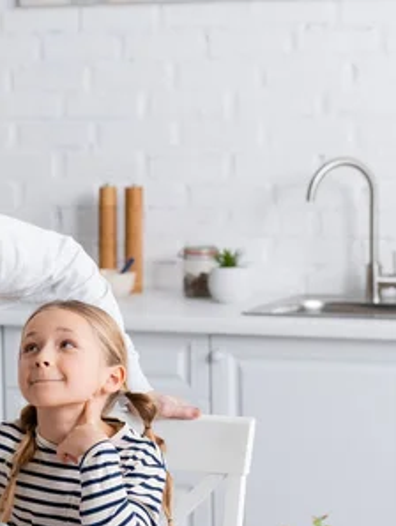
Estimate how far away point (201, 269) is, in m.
4.512
